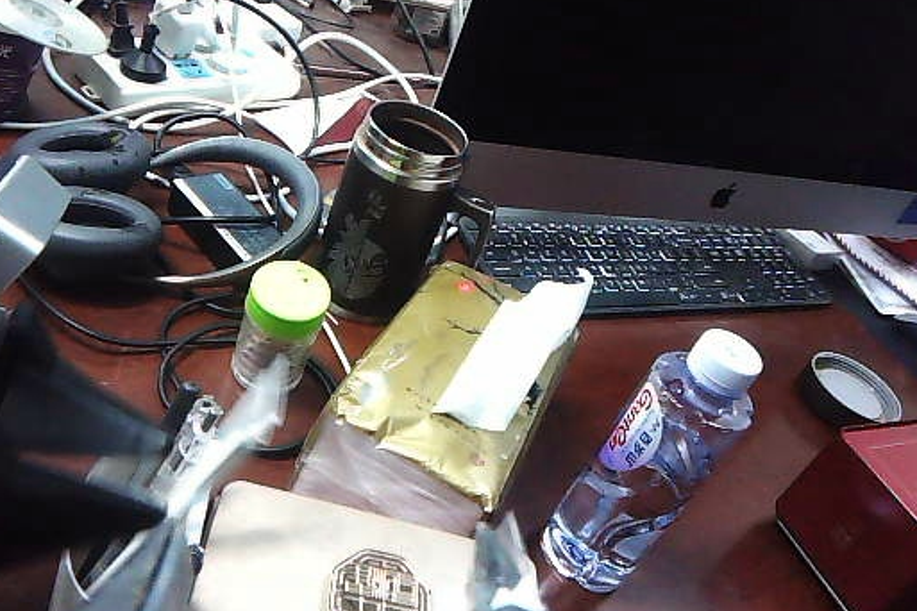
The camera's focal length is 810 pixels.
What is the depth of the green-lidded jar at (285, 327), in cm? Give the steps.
Physical size ≈ 4.7 cm
Endpoints: (243, 315), (315, 336)
Apparent size = √((315 - 243)² + (336 - 315)²) = 75 px
Depth = focal length · physical size / apparent size = 810 · 4.7 / 75 = 50.8 cm
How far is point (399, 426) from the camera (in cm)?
42.9
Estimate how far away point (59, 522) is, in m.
0.28
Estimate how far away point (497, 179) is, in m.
0.67
